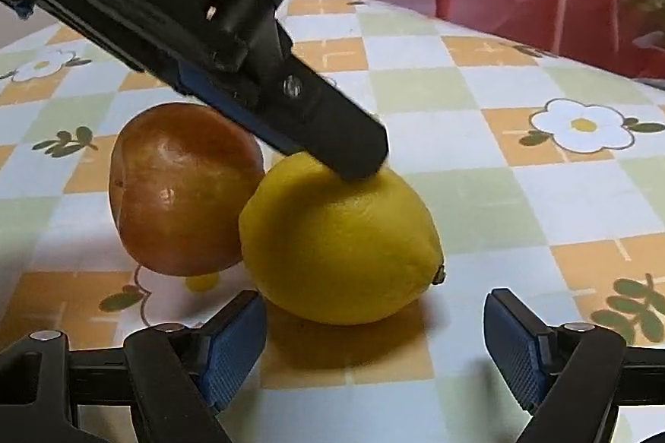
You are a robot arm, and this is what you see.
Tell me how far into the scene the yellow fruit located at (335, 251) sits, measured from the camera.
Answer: Around 15.8 centimetres.
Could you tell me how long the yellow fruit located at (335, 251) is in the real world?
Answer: Around 6.3 centimetres.
